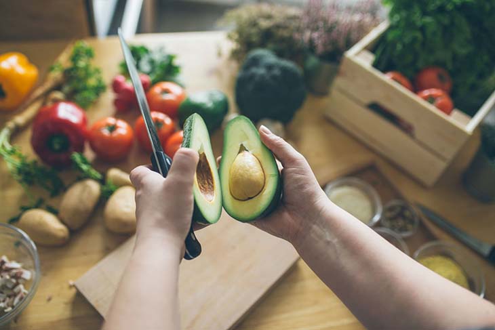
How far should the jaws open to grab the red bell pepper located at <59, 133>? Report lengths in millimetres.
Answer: 79
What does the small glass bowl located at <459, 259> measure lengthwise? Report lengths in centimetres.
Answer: 9.7
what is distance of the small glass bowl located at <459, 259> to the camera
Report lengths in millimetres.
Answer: 845
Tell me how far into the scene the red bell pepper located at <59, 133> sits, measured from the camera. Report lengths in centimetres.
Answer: 87.3
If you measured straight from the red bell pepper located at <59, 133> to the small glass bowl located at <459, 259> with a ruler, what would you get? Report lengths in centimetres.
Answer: 59.9
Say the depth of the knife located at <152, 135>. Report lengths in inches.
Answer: 27.5
